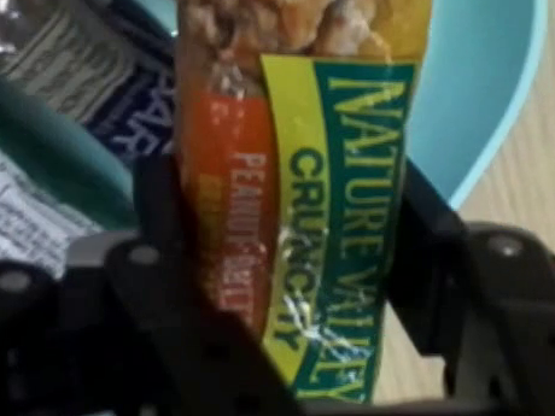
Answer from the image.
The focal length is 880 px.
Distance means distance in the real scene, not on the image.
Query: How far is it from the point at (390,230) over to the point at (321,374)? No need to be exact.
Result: Straight line: 3 cm.
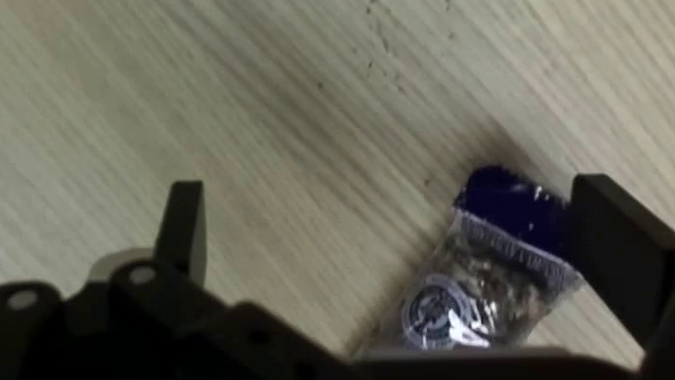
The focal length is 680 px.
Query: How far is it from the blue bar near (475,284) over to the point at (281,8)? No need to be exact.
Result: Straight line: 9 cm.
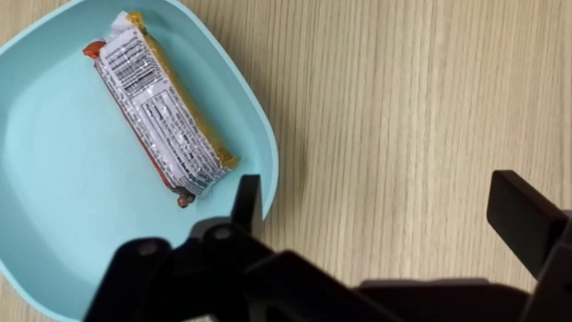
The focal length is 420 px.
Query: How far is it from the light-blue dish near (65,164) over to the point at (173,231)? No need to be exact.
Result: Straight line: 9 cm.
